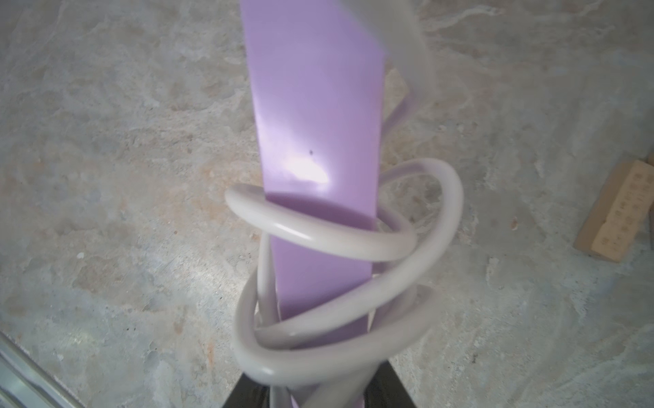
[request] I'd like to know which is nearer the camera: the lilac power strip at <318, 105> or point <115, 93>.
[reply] The lilac power strip at <318, 105>.
